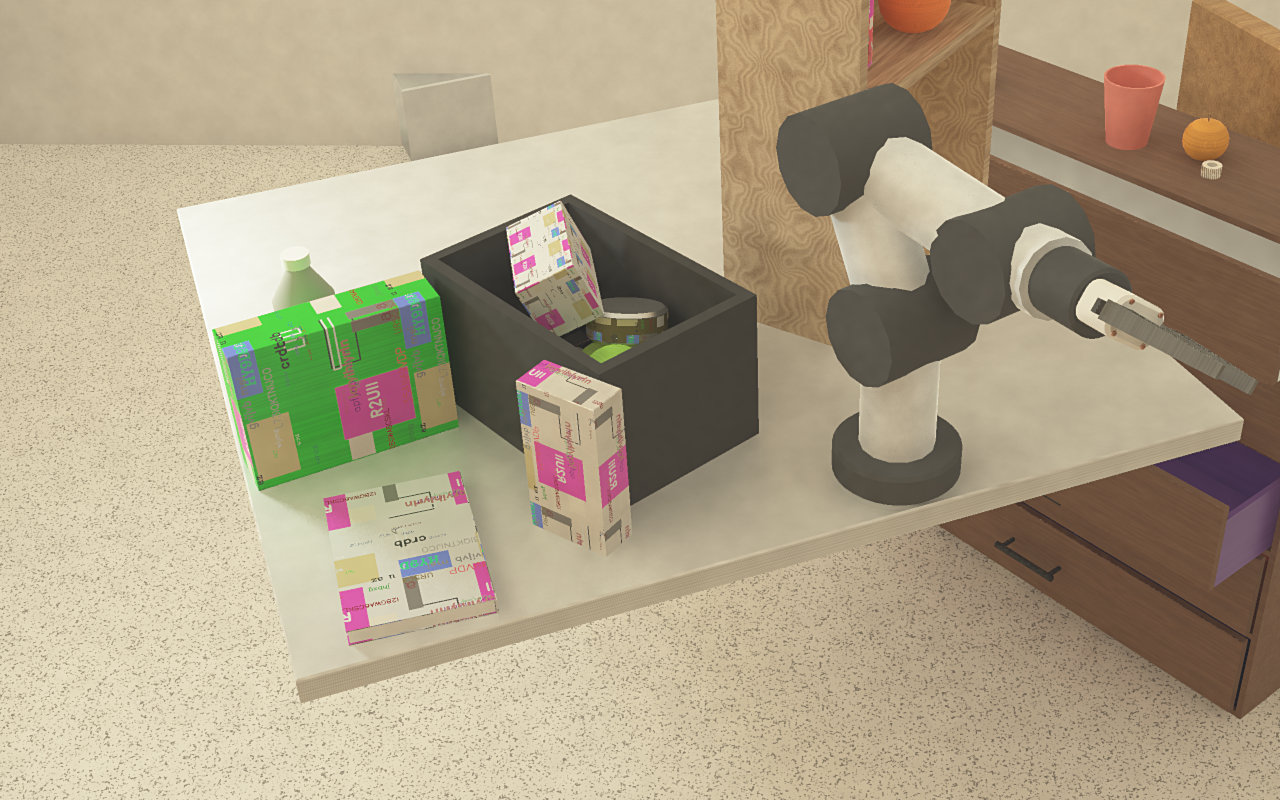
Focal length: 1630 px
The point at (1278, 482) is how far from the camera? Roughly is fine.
2.2 m

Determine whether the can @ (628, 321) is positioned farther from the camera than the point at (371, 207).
nope

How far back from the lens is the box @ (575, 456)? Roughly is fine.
1.5 m

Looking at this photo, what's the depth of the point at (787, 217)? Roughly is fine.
1.8 m

